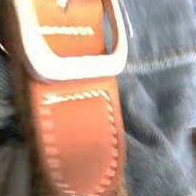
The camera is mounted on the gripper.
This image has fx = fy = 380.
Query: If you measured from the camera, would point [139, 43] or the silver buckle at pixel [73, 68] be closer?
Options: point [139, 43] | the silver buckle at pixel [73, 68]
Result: the silver buckle at pixel [73, 68]
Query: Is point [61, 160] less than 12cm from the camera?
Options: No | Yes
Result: Yes
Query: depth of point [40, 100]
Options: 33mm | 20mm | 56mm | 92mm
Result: 92mm
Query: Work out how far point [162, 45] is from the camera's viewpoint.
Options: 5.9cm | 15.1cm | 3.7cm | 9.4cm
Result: 15.1cm
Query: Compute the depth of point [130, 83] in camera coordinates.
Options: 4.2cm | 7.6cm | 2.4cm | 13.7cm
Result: 13.7cm
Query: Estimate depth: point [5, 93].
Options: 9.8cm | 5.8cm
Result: 9.8cm
